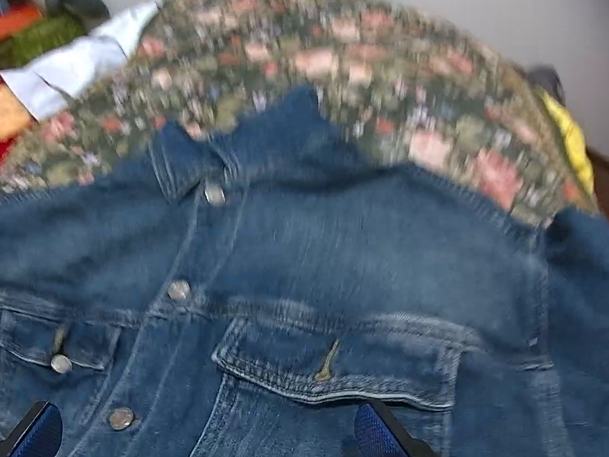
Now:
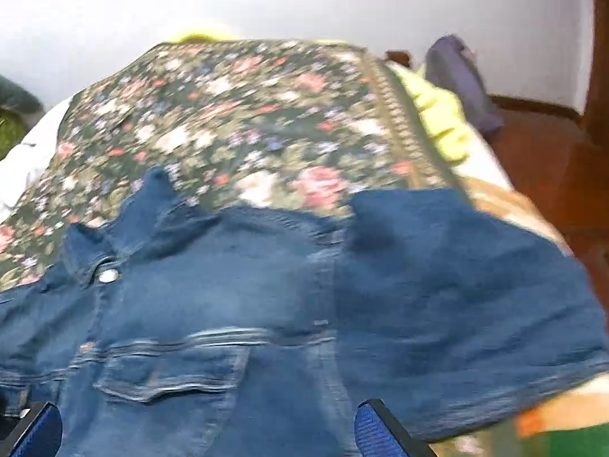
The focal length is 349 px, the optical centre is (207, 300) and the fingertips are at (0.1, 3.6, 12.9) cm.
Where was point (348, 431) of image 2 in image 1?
out of view
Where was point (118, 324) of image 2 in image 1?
[238, 267]
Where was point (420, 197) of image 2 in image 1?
out of view
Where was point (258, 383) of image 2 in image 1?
[472, 405]
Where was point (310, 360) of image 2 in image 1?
[532, 388]
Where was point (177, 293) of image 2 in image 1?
[338, 248]
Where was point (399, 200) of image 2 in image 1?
out of view
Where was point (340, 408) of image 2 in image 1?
[567, 454]
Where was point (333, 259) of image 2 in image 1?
[545, 269]
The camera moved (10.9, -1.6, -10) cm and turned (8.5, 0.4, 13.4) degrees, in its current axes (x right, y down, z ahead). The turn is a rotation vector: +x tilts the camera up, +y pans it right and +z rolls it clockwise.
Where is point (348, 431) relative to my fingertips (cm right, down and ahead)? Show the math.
Same point in image 1: out of view, so can't triangulate
Estimated depth: about 16.5 cm
Right of the camera: about 7.5 cm
Down from the camera: about 6.9 cm
From the fingertips = (right, down, depth) - fingertips = (7.5, 6.9, 16.5) - (0.1, 3.6, 12.9) = (7.4, 3.3, 3.6) cm
Would the fingertips close on that exact spot? no
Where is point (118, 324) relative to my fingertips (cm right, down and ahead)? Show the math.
Same point in image 1: (238, 267)
Lens distortion: small
Corrected for the turn = (238, 267) rotated by (-8.5, -0.4, -13.4) degrees = (233, 312)
Shift in x = 233 - 118 = 115 px
Pixels from centre = 233 - 207 = 26 px
Depth = (focal length * move right - pixels from centre * move ahead) / shift = (349 * 10.9 - 26 * (-10)) / 115 = (3804.1 - (-260)) / 115 = 4064.1 / 115 = 35.3 cm
Right of the camera: about -9.2 cm
Down from the camera: about 2.4 cm
From the fingertips = (right, down, depth) - fingertips = (-9.2, 2.4, 35.3) - (0.1, 3.6, 12.9) = (-9.3, -1.2, 22.4) cm
Would the fingertips close on that exact spot? no
